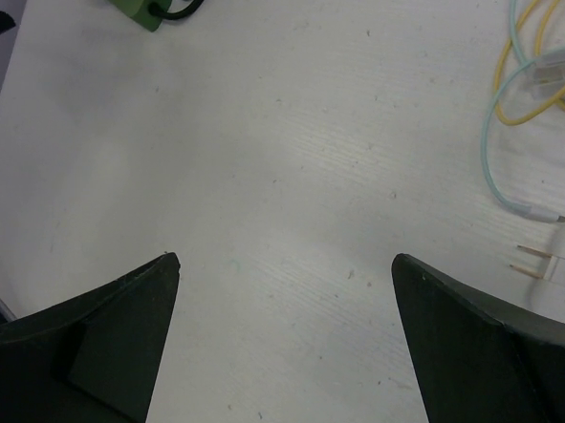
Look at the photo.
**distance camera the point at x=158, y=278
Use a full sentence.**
Relative to the camera, the point at x=158, y=278 sits at a depth of 0.13 metres.

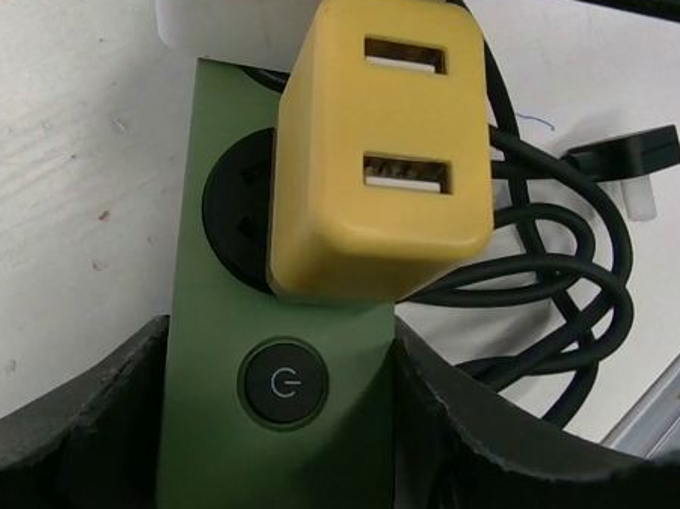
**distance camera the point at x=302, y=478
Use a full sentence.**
Relative to the camera, the point at x=302, y=478 sits at a depth of 0.11 metres.

